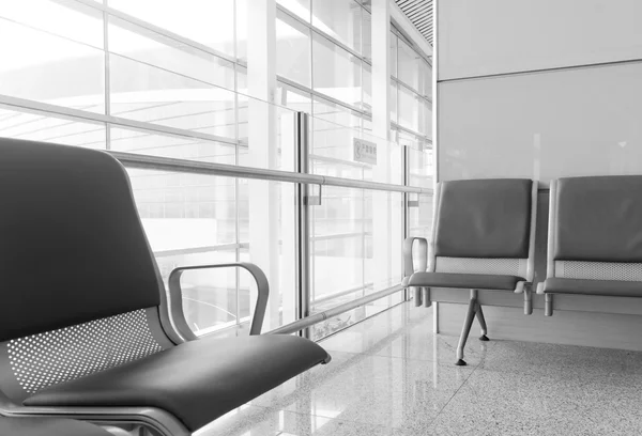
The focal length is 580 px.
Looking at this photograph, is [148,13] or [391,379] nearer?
[391,379]

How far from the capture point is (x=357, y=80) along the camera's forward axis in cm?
1038

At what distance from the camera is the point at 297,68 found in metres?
8.60

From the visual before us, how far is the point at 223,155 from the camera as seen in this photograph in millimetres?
5730

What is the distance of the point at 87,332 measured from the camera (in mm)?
1445

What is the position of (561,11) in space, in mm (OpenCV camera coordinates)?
(1412, -1217, 3389)

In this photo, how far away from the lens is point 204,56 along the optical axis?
7.24 metres

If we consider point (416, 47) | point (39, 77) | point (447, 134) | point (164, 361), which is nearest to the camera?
point (164, 361)

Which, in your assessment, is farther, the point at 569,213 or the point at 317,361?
the point at 569,213

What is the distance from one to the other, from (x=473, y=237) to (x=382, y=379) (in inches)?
41.0

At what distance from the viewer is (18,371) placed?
4.08ft

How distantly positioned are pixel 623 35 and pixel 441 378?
218 centimetres

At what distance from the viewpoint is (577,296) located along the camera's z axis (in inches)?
108

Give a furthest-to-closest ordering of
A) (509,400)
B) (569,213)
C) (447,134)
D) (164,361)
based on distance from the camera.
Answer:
(447,134) > (569,213) > (509,400) > (164,361)

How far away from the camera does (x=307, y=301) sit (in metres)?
3.34

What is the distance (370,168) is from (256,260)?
5.58 ft

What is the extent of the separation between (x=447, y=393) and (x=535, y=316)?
126 centimetres

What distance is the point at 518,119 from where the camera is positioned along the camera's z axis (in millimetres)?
3514

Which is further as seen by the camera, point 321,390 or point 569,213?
point 569,213

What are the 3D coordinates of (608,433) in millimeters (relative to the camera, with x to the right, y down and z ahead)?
(1016, 763, 2039)

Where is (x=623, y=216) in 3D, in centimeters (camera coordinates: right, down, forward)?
(155, -1, 296)

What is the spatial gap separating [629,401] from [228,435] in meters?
1.64

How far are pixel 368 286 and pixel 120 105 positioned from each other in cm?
327
